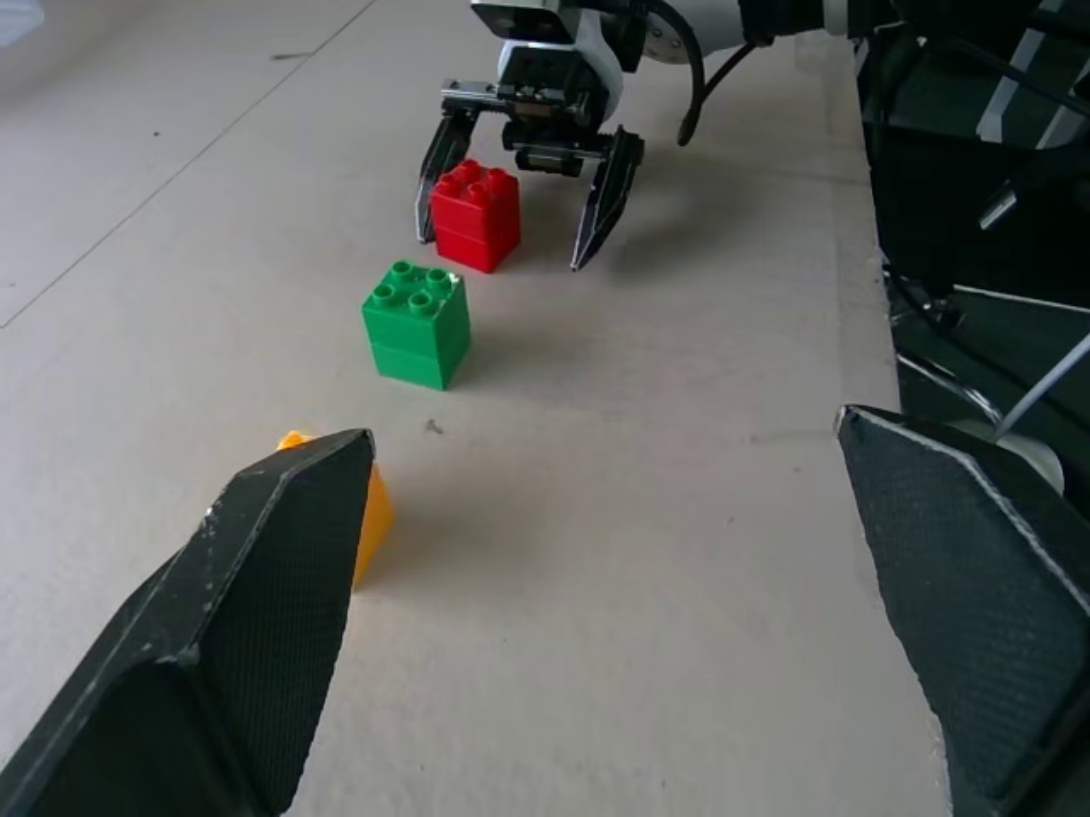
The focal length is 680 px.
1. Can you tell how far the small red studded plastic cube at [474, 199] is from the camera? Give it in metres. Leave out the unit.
0.300
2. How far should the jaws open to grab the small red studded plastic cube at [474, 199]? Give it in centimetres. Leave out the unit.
4.0
